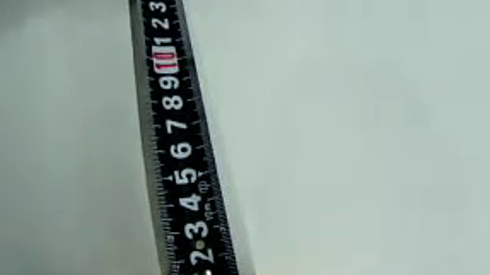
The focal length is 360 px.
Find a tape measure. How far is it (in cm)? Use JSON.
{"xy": [181, 171], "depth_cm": 13.2}
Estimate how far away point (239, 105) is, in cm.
15.5
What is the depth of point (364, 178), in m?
0.14
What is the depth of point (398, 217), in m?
0.14
